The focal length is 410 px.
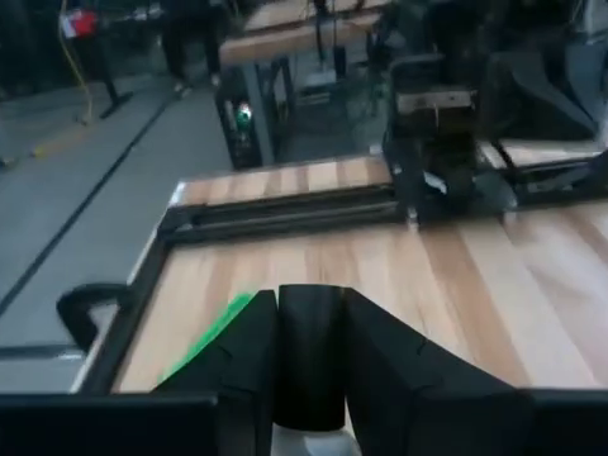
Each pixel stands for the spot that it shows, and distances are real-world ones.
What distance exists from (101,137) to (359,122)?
2.433 meters

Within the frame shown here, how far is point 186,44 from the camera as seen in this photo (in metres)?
3.728

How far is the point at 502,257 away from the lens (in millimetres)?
438

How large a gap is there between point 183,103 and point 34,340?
2.890m

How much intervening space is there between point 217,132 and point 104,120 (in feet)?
4.852

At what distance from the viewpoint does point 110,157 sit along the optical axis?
125.22 inches

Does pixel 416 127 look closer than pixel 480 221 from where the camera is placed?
Yes

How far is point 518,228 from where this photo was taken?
0.470m

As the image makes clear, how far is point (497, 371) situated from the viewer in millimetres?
336

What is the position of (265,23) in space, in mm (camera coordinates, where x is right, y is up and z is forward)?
(-179, 932, 1860)

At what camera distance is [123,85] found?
14.536ft

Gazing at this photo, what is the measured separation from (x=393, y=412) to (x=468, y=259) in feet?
1.347

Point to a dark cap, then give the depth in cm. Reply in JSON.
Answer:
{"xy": [312, 348], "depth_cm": 8.9}

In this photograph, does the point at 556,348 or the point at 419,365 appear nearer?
the point at 419,365

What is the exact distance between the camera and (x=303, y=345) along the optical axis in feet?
0.293

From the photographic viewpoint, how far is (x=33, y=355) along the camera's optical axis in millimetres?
1578

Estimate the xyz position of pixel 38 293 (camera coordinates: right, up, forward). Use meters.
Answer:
(-1.316, -0.323, 1.918)
